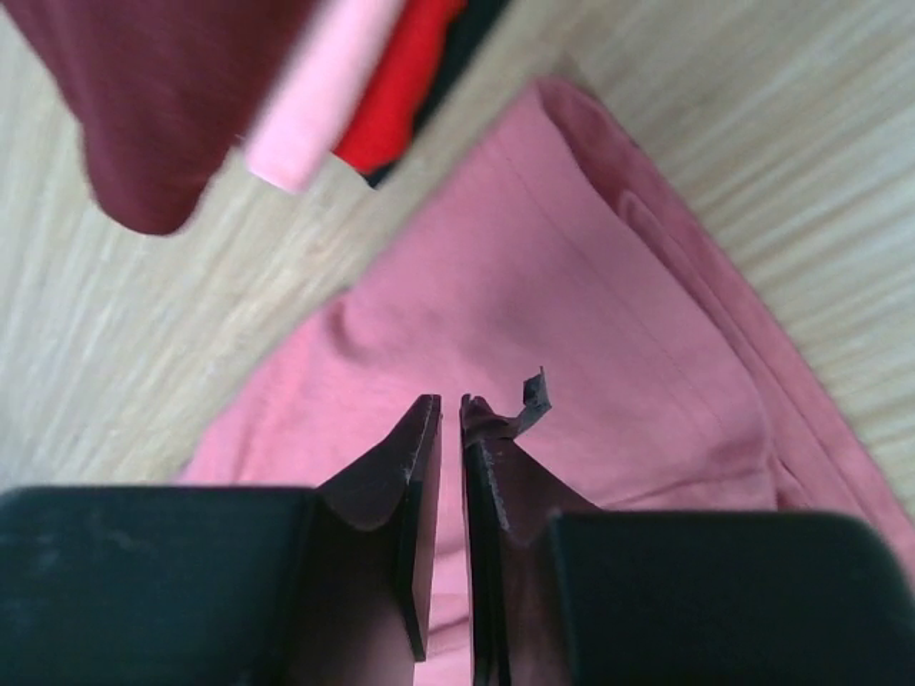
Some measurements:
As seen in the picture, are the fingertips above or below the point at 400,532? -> above
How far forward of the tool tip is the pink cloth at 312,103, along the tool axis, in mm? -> 39
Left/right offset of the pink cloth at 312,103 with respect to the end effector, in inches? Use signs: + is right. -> -1.2
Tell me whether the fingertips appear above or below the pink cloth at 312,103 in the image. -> below
